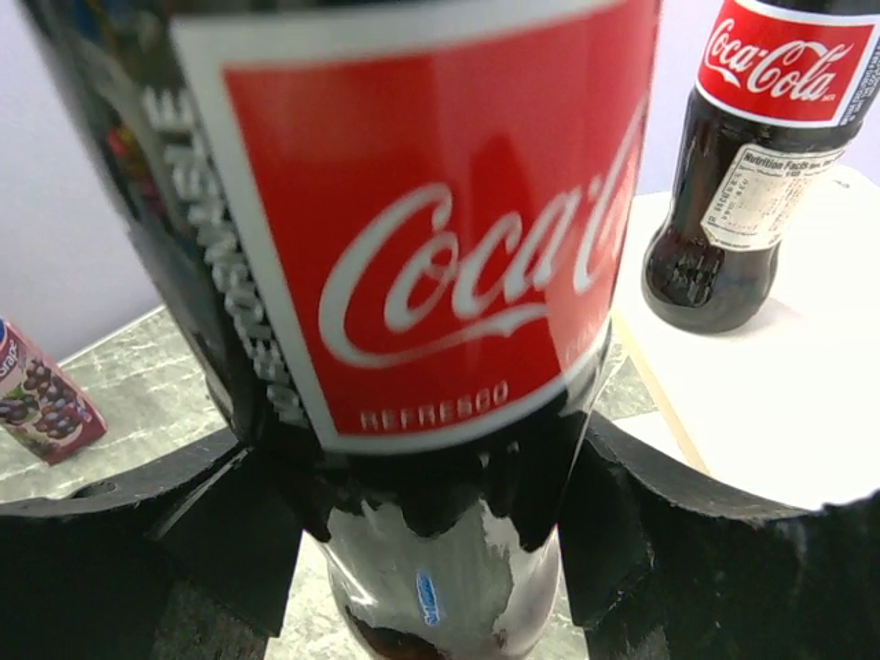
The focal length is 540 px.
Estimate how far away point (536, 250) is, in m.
0.064
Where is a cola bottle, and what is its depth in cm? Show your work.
Pixel: (780, 99)
Edge pixels: (683, 133), (818, 176)
Apparent size = sqrt((818 - 683)^2 + (176 - 133)^2) = 142 px
Physical size: about 5.2 cm
Depth = focal length * physical size / apparent size = 540 * 5.2 / 142 = 19.8 cm
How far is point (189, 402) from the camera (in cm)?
68.5
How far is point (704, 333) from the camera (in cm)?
26.6
